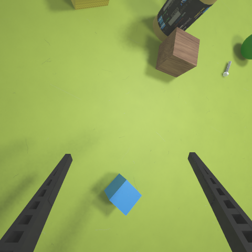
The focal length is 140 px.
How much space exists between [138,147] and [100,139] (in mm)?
63

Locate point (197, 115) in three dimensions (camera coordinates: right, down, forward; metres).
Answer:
(0.141, -0.021, 0.273)

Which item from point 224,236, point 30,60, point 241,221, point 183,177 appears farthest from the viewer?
point 224,236

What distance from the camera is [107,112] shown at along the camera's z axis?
210 millimetres

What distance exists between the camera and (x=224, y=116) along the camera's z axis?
0.301 meters

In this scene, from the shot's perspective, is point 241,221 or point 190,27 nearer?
point 241,221

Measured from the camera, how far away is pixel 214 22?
308 millimetres

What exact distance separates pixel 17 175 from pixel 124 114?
0.159 m

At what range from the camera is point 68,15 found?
199 millimetres

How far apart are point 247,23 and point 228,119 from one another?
0.263 m

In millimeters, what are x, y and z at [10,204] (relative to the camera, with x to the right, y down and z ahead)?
(-136, 92, 163)

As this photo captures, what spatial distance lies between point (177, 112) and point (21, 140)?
0.245 metres

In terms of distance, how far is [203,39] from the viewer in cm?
29.2

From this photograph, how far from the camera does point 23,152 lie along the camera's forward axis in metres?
0.170

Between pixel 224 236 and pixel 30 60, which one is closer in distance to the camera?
pixel 30 60

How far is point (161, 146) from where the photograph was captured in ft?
0.789

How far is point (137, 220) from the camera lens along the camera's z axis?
216 mm

